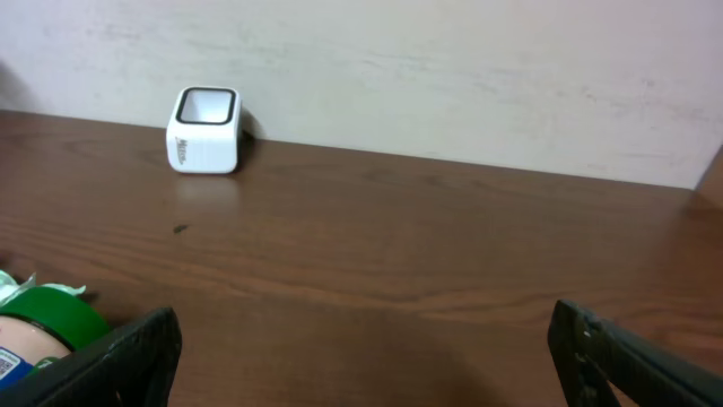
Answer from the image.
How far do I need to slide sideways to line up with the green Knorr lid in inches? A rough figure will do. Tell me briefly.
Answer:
About 7 inches left, I think.
